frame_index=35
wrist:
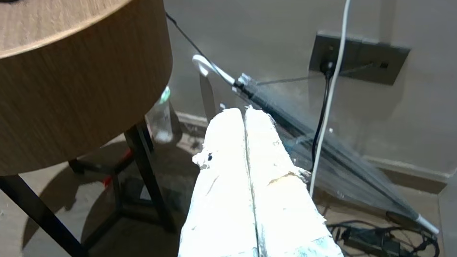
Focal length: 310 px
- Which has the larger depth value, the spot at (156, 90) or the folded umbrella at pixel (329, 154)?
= folded umbrella at pixel (329, 154)
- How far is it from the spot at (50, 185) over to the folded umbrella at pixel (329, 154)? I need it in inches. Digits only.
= 29.9
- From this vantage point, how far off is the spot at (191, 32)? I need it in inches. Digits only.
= 27.2
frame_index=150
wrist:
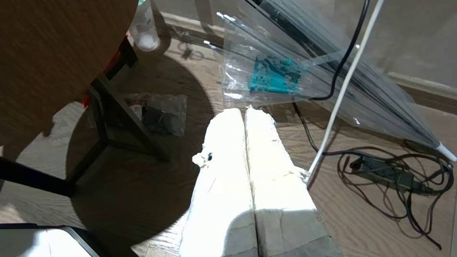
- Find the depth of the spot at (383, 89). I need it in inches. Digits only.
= 22.8
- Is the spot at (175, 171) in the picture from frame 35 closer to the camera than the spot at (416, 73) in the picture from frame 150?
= nope
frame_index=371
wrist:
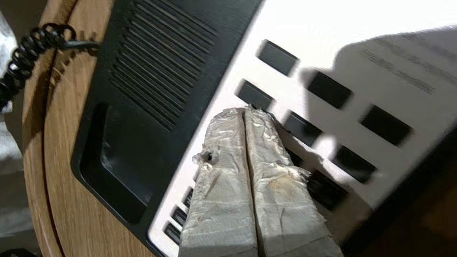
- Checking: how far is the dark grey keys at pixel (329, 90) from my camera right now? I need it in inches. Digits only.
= 4.3
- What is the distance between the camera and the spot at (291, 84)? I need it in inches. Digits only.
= 4.5
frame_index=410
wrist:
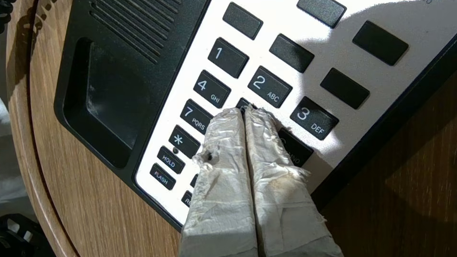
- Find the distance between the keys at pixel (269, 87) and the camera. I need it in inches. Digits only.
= 4.6
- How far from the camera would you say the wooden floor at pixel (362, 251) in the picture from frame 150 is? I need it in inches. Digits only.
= 25.3
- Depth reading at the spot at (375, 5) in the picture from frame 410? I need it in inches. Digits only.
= 3.8
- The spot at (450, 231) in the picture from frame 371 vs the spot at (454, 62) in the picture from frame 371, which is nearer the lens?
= spot at (454, 62) in the picture from frame 371
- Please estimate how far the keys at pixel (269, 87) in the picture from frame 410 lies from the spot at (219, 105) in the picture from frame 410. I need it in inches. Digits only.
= 0.9
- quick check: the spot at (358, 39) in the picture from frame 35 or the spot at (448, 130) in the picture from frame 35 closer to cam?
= spot at (358, 39) in the picture from frame 35
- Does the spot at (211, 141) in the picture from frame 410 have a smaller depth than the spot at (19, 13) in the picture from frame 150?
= yep
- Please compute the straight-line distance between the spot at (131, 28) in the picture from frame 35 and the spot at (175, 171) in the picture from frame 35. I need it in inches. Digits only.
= 24.1
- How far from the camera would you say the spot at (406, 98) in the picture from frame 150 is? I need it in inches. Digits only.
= 23.9
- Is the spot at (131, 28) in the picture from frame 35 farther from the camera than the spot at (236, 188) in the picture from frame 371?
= yep
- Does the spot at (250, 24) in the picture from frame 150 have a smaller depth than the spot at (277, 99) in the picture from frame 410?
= nope
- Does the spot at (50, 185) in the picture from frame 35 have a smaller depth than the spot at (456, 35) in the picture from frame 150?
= nope
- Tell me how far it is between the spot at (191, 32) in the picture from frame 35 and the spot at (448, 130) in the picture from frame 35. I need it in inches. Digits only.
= 23.8
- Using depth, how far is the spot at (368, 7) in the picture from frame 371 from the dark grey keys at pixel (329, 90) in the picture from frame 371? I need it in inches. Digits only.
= 1.1
